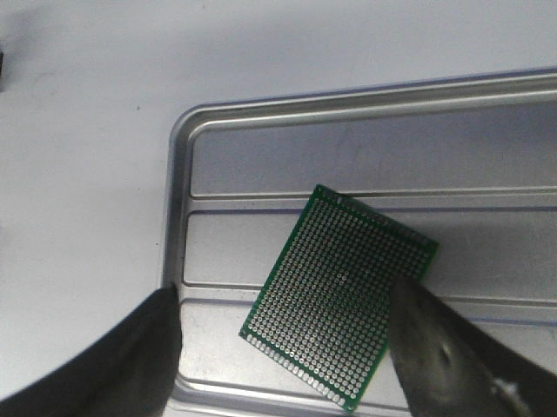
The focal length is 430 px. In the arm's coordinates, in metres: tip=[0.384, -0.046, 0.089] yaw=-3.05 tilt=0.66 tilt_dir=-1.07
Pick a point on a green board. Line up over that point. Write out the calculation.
Green board: pixel (318, 319)
Going straight down, the gripper lands at: (339, 309)
Gap right in the image ≈ -0.010 m
Gap up in the image ≈ -0.004 m
Image right, in the arm's axes = (cos(yaw), sin(yaw)) = (cos(-3.05), sin(-3.05)) = (-0.996, -0.091)
Image up, in the arm's axes = (-sin(yaw), cos(yaw)) = (0.091, -0.996)
Move = gap right × image right + gap up × image up = -0.010 × (-0.996, -0.091) + (-0.004) × (0.091, -0.996) = (0.010, 0.005) m
Goal = tip + move = (0.384, -0.046) + (0.010, 0.005) = (0.394, -0.041) m
Distance to move = √(0.010² + 0.005²) = 0.011 m
Lined up before the move (within 0.02 m)? 0.011 < 0.02, so yes
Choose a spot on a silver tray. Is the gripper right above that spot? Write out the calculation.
Silver tray: pixel (453, 156)
Going straight down, the gripper lands at: (339, 309)
Gap right in the image ≈ 0.054 m
Gap up in the image ≈ 0.064 m
Image right, in the arm's axes = (cos(yaw), sin(yaw)) = (cos(-3.05), sin(-3.05)) = (-0.996, -0.091)
Image up, in the arm's axes = (-sin(yaw), cos(yaw)) = (0.091, -0.996)
Move = gap right × image right + gap up × image up = 0.054 × (-0.996, -0.091) + 0.064 × (0.091, -0.996) = (-0.048, -0.069) m
Goal = tip + move = (0.384, -0.046) + (-0.048, -0.069) = (0.336, -0.115) m
Distance to move = √((-0.048)² + (-0.069)²) = 0.084 m
Lined up (within 0.02 m)? 0.084 ≥ 0.02, so no
